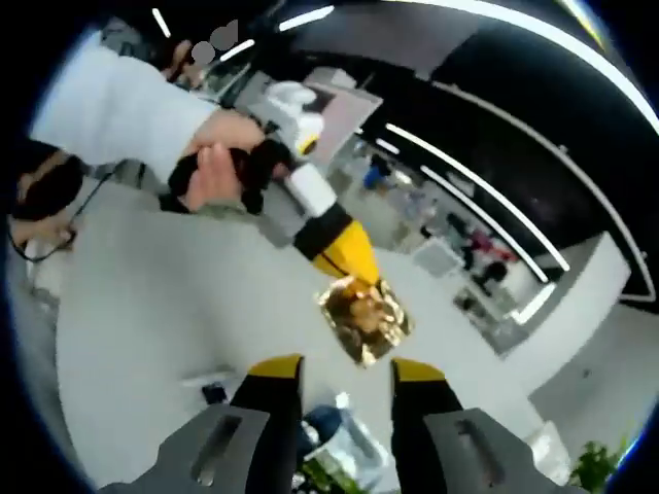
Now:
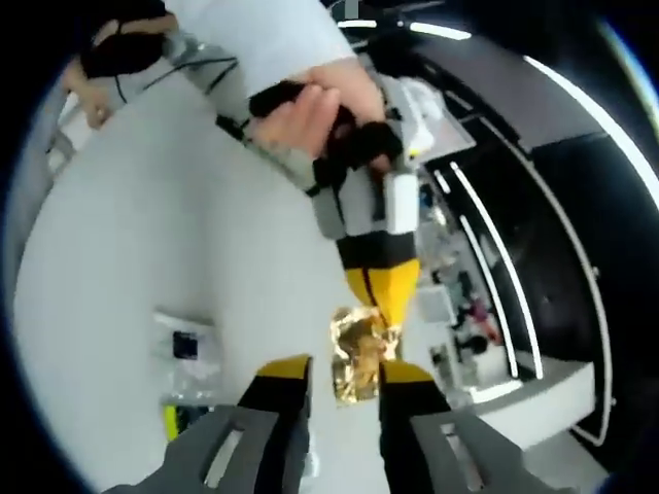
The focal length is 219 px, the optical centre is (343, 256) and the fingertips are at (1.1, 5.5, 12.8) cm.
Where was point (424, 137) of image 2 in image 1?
[310, 127]
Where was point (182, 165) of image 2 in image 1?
[150, 254]
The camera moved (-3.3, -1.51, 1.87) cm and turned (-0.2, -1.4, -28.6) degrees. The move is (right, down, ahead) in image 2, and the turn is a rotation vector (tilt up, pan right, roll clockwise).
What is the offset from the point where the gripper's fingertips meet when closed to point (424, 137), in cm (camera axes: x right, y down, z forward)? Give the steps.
In image 1: (310, 127)
Lens distortion: too large to triangulate
Estimated depth ≈ 13.8 cm
Right of the camera ≈ 6.1 cm
Down from the camera ≈ -8.9 cm
From the fingertips = (right, down, depth) − fingertips = (6.1, -8.9, 13.8) − (1.1, 5.5, 12.8) = (5.0, -14.4, 1.0) cm
Between the fingers? no
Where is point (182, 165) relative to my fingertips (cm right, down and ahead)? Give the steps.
In image 1: (150, 254)
Lens distortion: too large to triangulate
Estimated depth ≈ 17.5 cm
Right of the camera ≈ -17.5 cm
Down from the camera ≈ -10.0 cm
From the fingertips = (right, down, depth) − fingertips = (-17.5, -10.0, 17.5) − (1.1, 5.5, 12.8) = (-18.6, -15.5, 4.7) cm
Between the fingers? no
